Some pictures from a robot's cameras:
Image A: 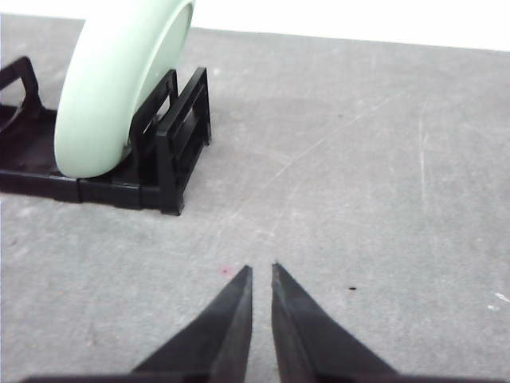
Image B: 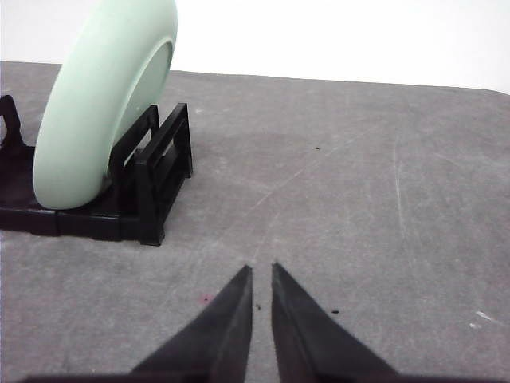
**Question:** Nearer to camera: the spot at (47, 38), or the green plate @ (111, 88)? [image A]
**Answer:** The green plate @ (111, 88).

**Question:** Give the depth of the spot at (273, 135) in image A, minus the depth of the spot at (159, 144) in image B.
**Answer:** 114 millimetres.

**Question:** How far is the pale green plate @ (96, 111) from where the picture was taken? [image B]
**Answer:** Approximately 212 millimetres.

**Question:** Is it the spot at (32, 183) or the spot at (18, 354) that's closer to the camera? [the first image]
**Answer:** The spot at (18, 354).

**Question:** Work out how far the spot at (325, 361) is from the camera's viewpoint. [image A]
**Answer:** Approximately 70 millimetres.

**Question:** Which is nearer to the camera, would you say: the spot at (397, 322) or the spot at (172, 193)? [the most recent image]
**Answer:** The spot at (397, 322).

